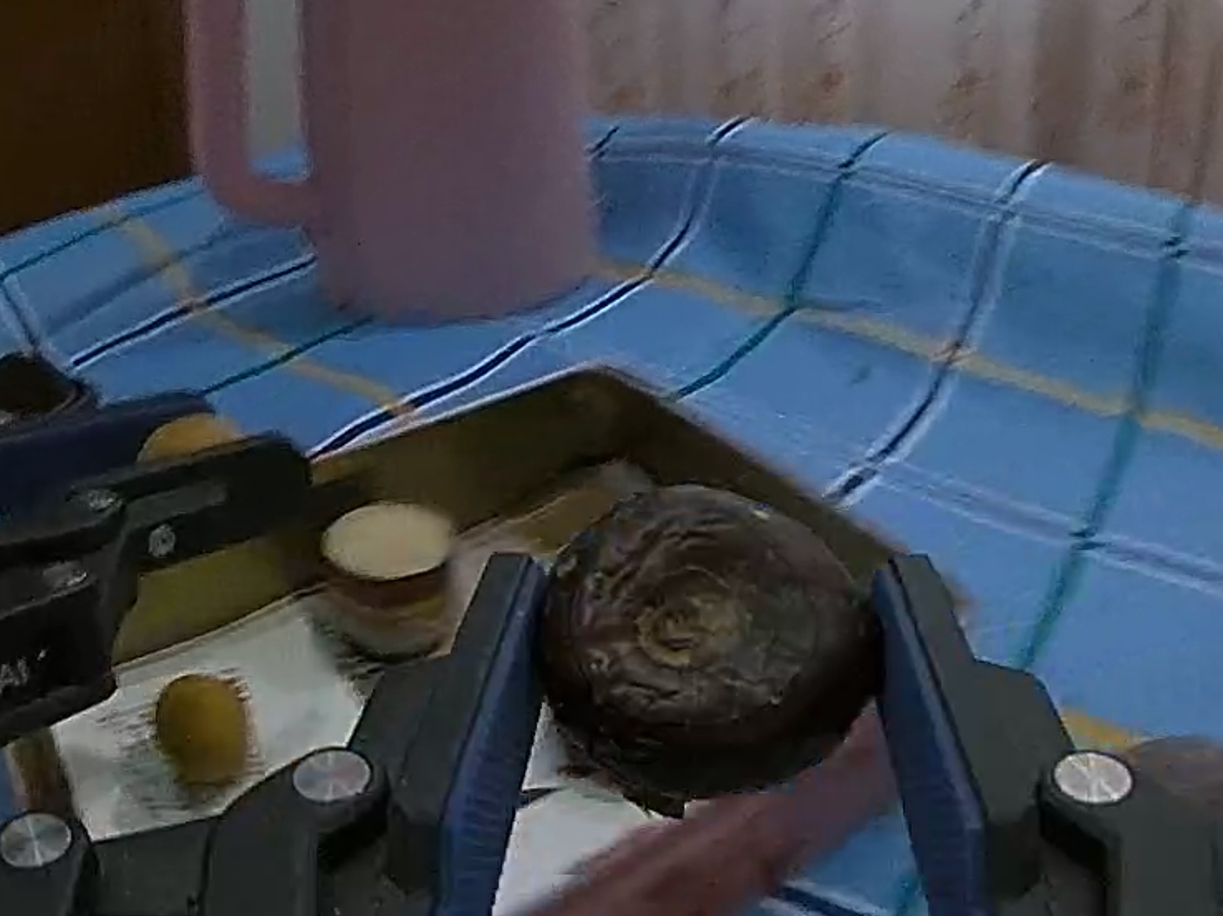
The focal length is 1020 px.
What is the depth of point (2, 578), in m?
0.108
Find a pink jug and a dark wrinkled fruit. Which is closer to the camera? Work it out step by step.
Pink jug: at (444, 63), depth ~ 40.4 cm
Dark wrinkled fruit: at (711, 646), depth ~ 10.4 cm
Compare the depths: 10.4 < 40.4
Closer: dark wrinkled fruit
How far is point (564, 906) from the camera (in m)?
0.148
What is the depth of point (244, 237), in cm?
47.8
